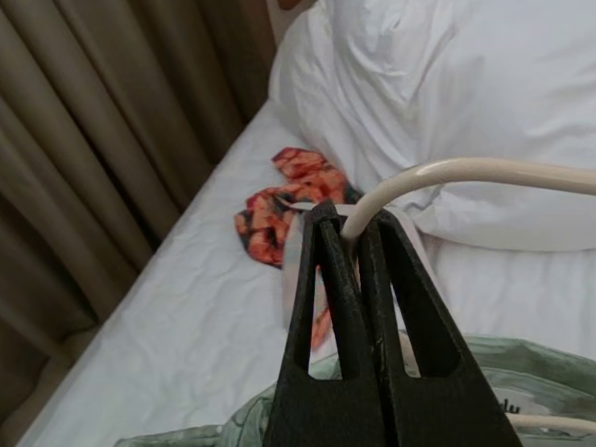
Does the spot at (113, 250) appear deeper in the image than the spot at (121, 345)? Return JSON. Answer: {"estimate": true}
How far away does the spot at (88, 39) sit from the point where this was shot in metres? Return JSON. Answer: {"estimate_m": 1.62}
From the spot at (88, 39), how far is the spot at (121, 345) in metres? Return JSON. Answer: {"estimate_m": 1.06}
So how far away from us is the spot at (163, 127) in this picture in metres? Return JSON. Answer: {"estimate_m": 1.88}
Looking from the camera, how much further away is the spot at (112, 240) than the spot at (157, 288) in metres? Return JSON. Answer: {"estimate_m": 0.72}
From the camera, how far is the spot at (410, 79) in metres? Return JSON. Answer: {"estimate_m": 0.90}
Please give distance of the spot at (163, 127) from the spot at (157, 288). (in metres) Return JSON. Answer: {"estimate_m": 0.96}
